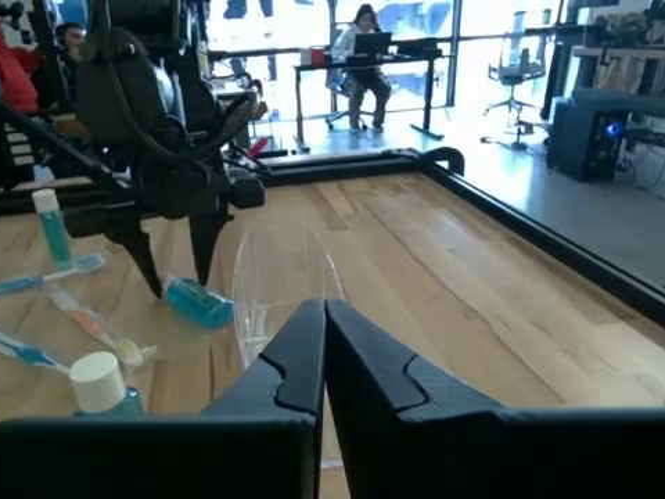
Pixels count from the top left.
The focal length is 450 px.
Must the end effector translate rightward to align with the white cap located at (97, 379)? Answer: No
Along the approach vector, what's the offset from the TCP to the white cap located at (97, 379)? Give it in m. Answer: 0.077 metres
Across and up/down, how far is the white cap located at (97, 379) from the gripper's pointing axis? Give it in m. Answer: Left by 0.099 metres, down by 0.076 metres
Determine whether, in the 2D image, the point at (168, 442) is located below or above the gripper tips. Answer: Below
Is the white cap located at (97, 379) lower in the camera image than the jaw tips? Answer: Yes
